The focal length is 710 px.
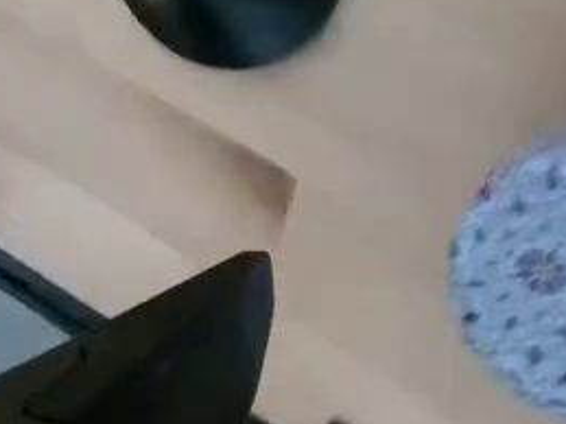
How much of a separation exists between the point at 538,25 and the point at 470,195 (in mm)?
51

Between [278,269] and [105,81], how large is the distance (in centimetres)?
8.0

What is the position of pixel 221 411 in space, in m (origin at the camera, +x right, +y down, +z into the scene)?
(-0.007, 0.025, 0.094)

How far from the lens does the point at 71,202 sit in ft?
0.881

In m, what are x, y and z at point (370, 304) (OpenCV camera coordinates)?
(0.028, 0.029, 0.224)

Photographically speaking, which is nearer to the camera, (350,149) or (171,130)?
(350,149)

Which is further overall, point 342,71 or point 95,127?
point 95,127

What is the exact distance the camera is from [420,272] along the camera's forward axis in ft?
0.687

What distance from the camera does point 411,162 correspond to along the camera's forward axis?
0.194m

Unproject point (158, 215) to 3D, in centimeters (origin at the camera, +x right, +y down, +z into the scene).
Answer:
(-4.0, 0.1, 25.1)

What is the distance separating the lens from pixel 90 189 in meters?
0.261

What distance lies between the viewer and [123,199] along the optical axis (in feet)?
0.840

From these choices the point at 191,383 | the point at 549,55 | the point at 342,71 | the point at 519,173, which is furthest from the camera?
the point at 342,71

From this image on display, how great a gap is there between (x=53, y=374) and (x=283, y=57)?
5.24 inches

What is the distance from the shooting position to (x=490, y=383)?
21.5 centimetres

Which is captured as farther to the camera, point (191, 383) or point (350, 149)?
point (350, 149)

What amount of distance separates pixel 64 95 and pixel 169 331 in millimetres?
182

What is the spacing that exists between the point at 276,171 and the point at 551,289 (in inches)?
4.15

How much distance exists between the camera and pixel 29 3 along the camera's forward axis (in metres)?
0.237

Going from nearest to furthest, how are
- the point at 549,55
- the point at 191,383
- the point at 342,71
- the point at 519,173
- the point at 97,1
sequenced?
1. the point at 191,383
2. the point at 519,173
3. the point at 549,55
4. the point at 342,71
5. the point at 97,1

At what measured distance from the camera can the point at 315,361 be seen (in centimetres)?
24.5

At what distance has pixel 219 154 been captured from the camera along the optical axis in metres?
0.227

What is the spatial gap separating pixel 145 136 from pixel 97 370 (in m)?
0.171
